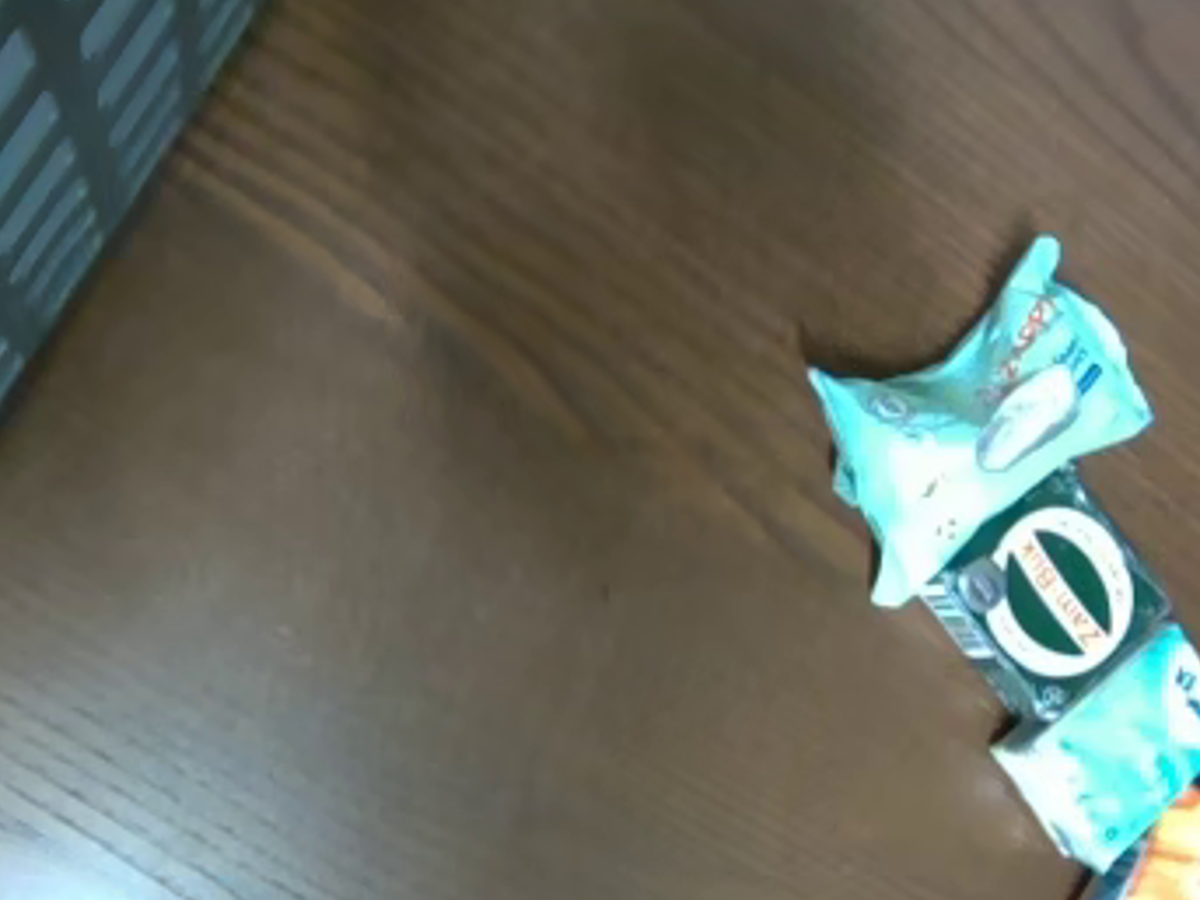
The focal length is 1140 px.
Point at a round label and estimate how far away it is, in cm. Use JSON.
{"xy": [1065, 611], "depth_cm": 37.6}
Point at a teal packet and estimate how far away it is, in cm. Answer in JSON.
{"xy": [953, 432], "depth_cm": 35.5}
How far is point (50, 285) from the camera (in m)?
0.291
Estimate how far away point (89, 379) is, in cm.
32.7
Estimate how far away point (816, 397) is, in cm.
38.1
